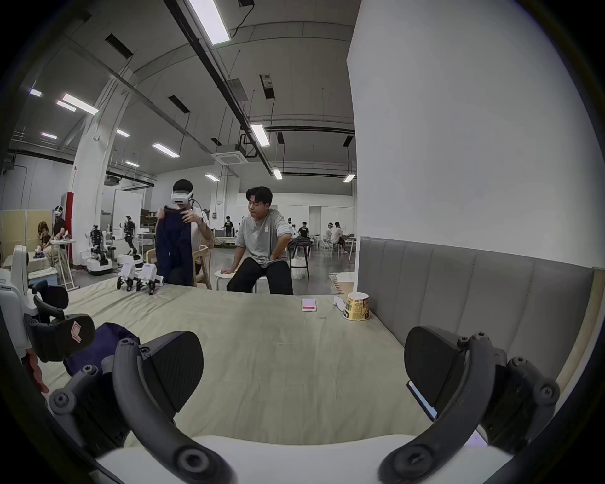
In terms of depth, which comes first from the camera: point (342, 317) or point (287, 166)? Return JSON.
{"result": "point (342, 317)"}

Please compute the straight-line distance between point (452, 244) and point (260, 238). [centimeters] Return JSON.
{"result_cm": 143}

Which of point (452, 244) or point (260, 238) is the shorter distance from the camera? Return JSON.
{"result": "point (452, 244)"}

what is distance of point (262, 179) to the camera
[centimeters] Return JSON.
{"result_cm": 805}

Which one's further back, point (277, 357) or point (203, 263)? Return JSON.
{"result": "point (203, 263)"}

